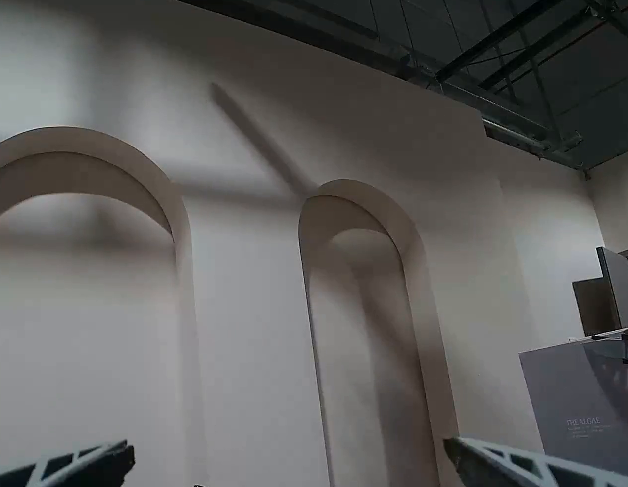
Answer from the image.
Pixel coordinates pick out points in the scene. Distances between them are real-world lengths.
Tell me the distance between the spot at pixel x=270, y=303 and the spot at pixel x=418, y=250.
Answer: 1.01 m
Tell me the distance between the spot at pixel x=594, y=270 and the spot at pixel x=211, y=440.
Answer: 3.72 m
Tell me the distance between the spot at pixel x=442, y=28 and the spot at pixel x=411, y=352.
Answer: 3.82 m
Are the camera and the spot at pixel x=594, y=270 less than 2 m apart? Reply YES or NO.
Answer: NO
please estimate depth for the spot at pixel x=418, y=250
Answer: 2.57 m
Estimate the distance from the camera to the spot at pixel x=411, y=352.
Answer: 2.50 m
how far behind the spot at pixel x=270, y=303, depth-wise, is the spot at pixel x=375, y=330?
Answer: 0.51 m
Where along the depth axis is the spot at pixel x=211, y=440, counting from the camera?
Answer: 1.57 m
